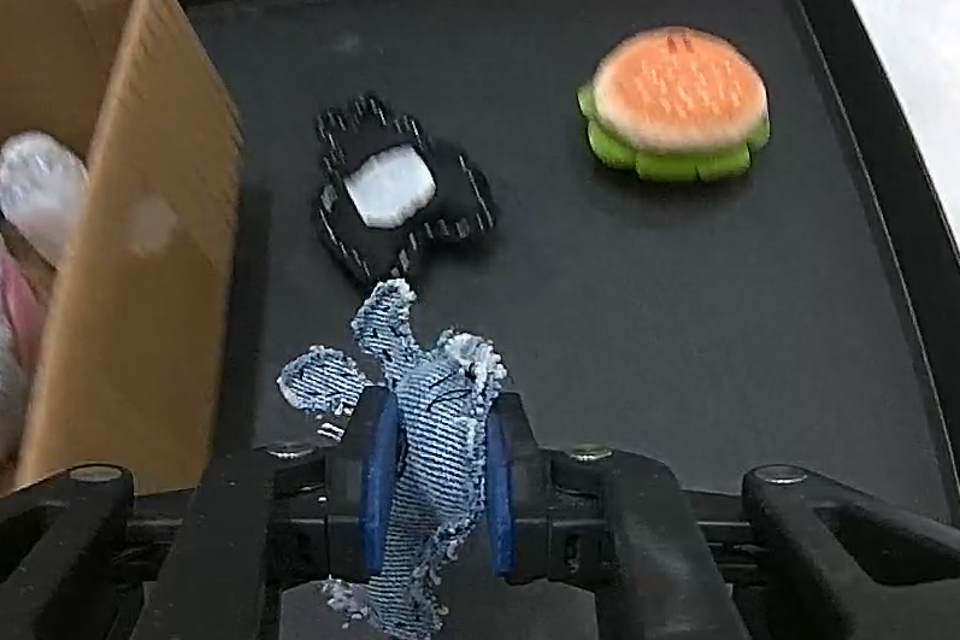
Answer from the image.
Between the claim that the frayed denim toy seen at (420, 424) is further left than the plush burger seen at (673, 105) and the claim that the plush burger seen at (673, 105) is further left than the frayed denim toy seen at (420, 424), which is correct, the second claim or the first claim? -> the first claim
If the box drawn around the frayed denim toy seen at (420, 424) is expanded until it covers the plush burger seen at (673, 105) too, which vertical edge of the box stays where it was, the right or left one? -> left
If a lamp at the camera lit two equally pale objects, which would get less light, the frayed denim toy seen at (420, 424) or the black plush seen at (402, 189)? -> the black plush
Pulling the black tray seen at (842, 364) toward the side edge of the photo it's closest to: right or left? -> right
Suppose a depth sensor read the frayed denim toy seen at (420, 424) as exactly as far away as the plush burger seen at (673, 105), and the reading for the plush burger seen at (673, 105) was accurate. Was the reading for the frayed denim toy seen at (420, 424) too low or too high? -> too high
